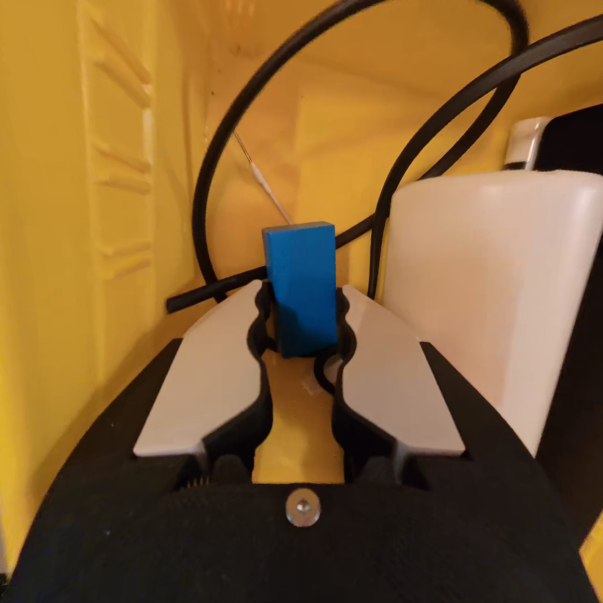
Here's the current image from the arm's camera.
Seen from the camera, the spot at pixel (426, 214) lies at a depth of 10.9 centimetres.
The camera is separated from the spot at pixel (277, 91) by 13.2 centimetres.
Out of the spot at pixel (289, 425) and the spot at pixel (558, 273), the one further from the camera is the spot at pixel (289, 425).
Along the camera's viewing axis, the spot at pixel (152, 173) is 9.6 centimetres out.
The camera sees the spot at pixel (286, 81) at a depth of 13.1 centimetres.
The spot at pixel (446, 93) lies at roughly 13.2 centimetres from the camera.
